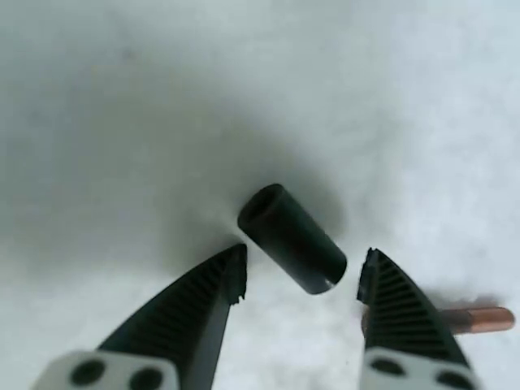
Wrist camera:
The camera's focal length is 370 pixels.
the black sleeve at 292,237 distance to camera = 0.124 m
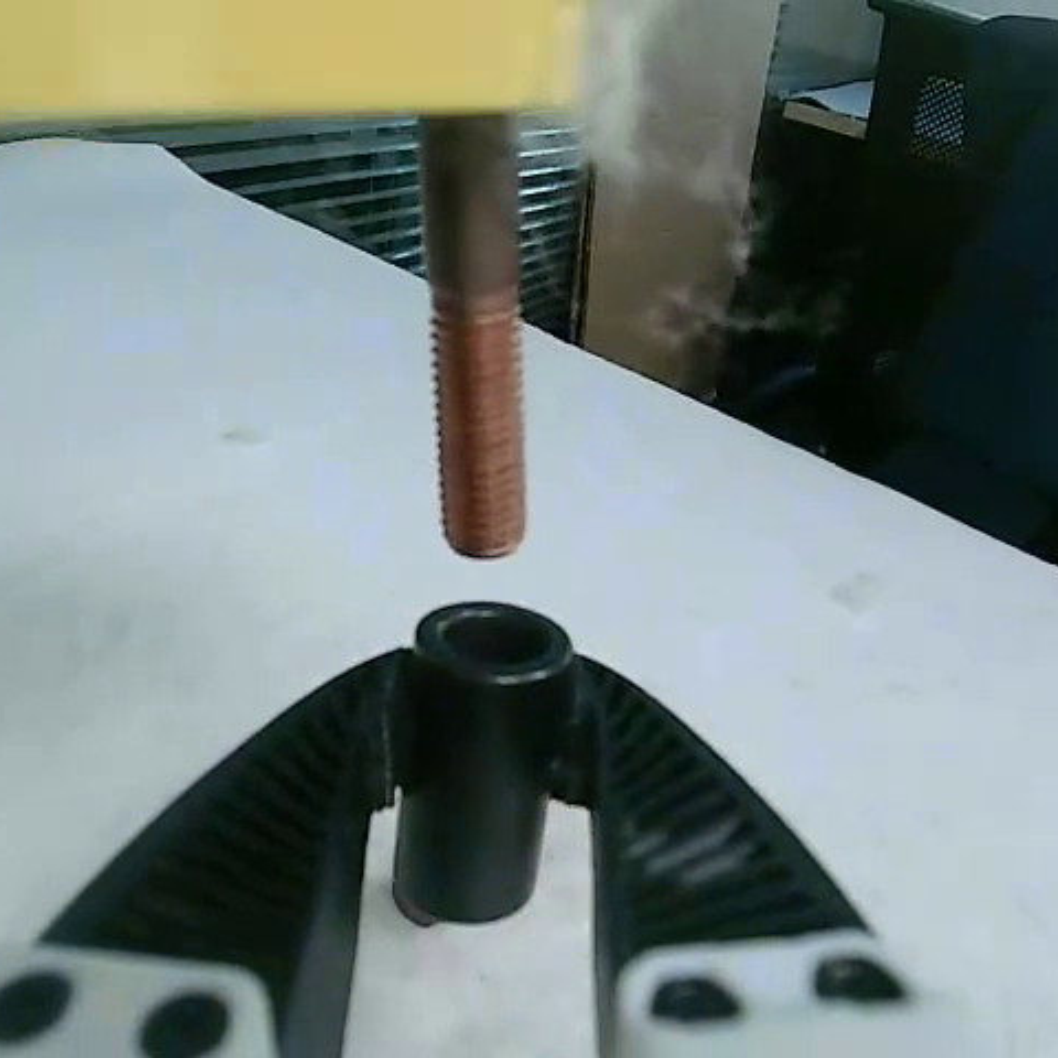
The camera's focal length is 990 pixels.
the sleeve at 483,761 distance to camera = 0.121 m
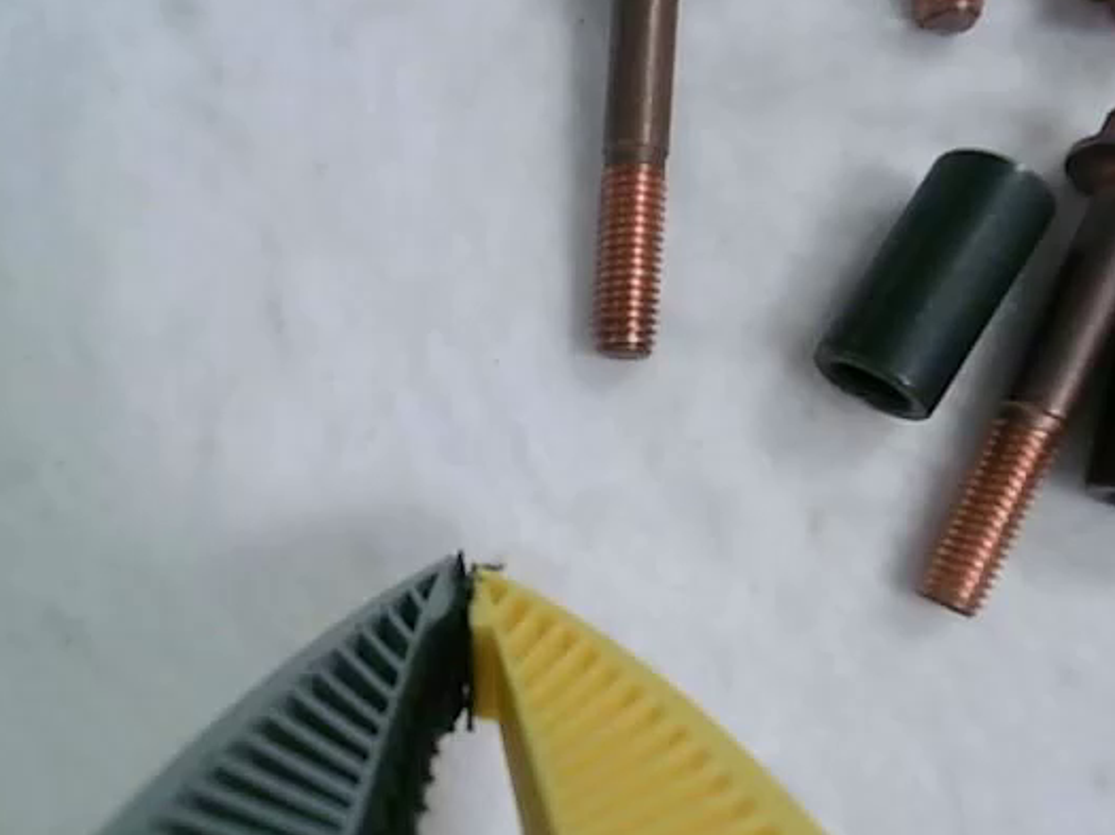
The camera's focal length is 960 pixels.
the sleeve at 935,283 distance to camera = 0.130 m
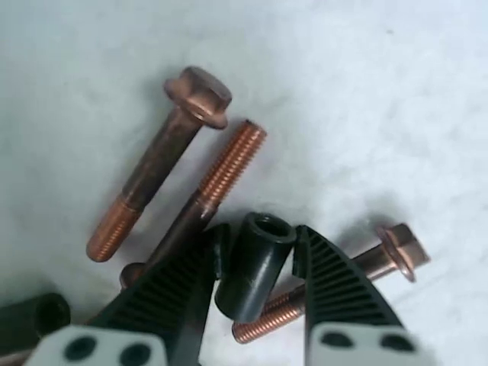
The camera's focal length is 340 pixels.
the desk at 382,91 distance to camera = 0.117 m
